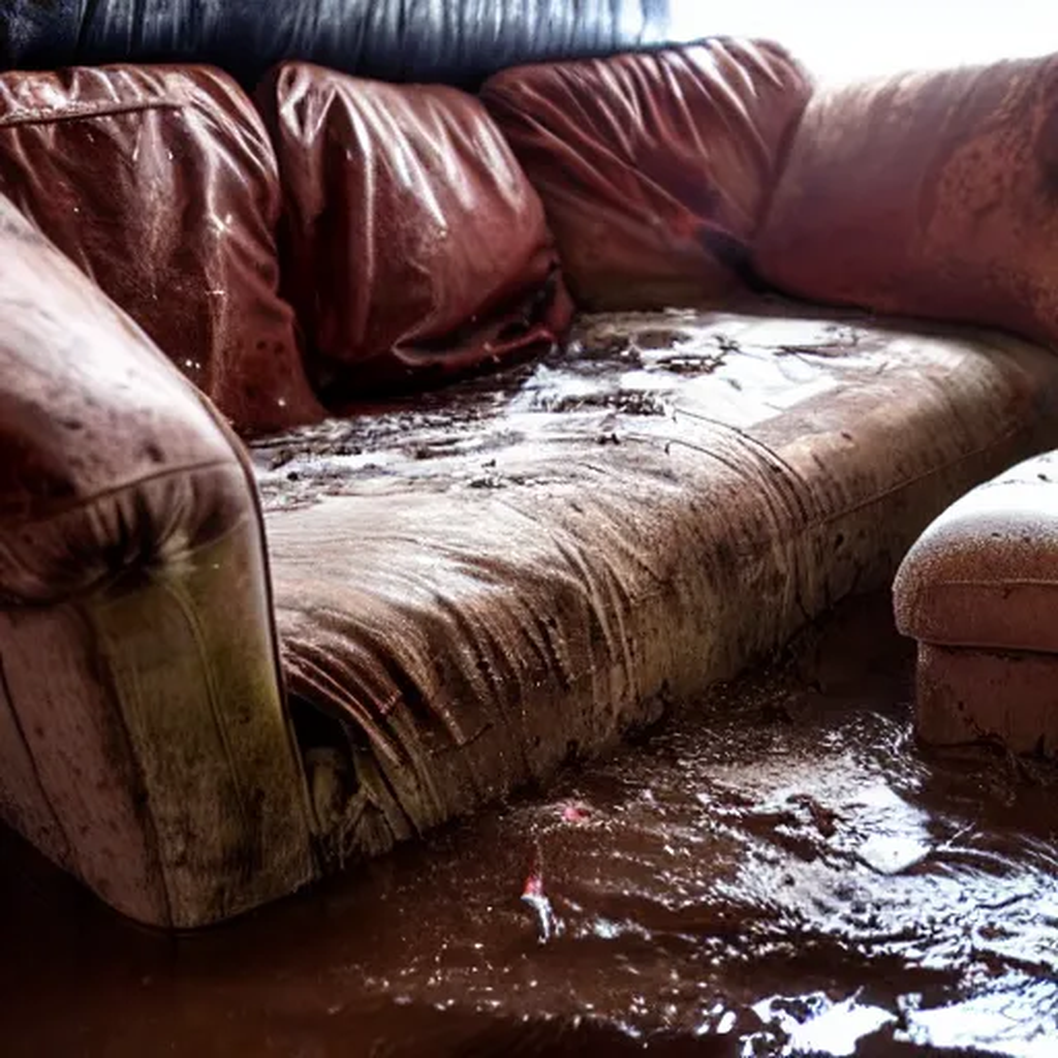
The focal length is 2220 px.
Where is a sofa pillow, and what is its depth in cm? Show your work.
Position in the image: (408, 234)
Endpoints: (308, 65), (482, 362)
Span in pixels = sqrt((482 - 308)^2 + (362 - 65)^2) = 344 px
Actual span: about 55.0 cm
Distance = focal length * actual span / span in pixels = 2220 * 55.0 / 344 = 354.9 cm
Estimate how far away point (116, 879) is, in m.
2.619
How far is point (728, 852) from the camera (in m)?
2.830
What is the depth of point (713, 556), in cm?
302.9
